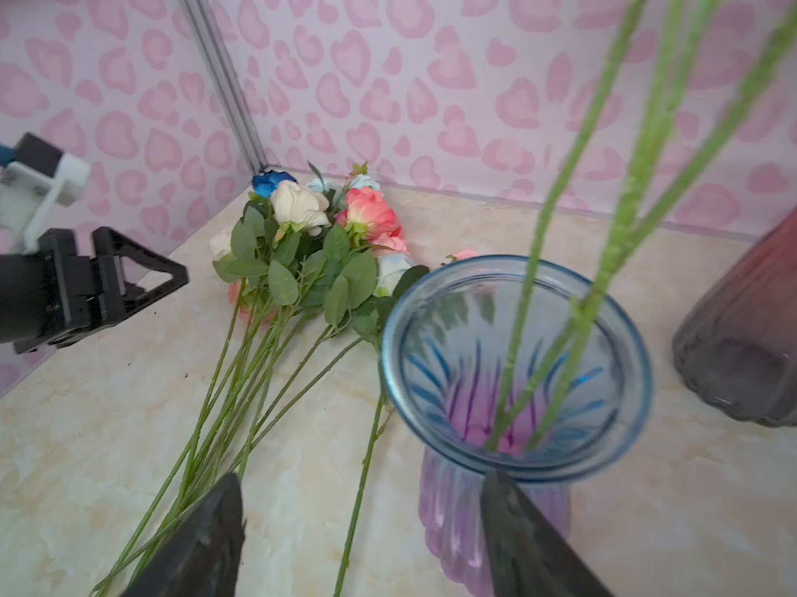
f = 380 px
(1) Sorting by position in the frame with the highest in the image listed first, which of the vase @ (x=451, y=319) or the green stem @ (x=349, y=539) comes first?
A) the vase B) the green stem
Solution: A)
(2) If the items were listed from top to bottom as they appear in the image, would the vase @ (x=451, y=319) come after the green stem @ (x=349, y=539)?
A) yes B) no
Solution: B)
